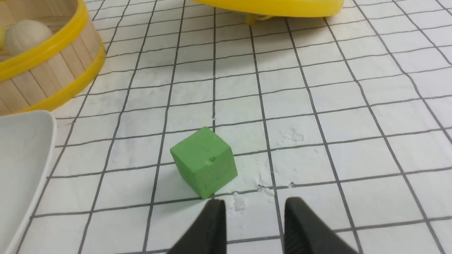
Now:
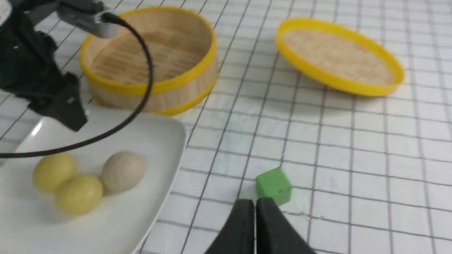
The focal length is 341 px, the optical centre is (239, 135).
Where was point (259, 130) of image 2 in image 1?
[174, 99]
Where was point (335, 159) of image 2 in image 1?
[290, 105]
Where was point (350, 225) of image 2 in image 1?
[339, 184]
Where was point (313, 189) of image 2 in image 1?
[268, 150]
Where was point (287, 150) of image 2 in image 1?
[219, 112]
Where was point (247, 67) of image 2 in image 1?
[145, 38]
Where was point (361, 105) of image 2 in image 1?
[302, 40]
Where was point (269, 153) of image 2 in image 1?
[194, 122]
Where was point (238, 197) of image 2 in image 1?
[155, 192]
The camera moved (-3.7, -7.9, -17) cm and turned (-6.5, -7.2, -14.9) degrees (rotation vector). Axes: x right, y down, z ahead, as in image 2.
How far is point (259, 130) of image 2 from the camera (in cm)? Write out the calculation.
Same point in image 1: (174, 99)
Lens distortion: small
Corrected for the turn = (174, 99) rotated by (6.5, 7.2, 14.9) degrees = (233, 50)
Disparity in y = 50 − 130 = -80 px
Pixels from centre = 50 − 135 = -85 px
Depth = (focal length × move down − pixels from centre × move ahead) ÷ disparity = (341 × (-7.9) − (-85) × (-17)) ÷ (-80) = (-2693.9 − 1445) ÷ (-80) = -4138.9 ÷ (-80) = 51.7 cm
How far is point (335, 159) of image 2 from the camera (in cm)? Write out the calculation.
Same point in image 1: (290, 105)
Lens distortion: small
Corrected for the turn = (290, 105) rotated by (6.5, 7.2, 14.9) degrees = (347, 85)
Disparity in y = 85 − 159 = -74 px
Pixels from centre = 85 − 135 = -50 px
Depth = (focal length × move down − pixels from centre × move ahead) ÷ disparity = (341 × (-7.9) − (-50) × (-17)) ÷ (-74) = (-2693.9 − 850) ÷ (-74) = -3543.9 ÷ (-74) = 47.9 cm
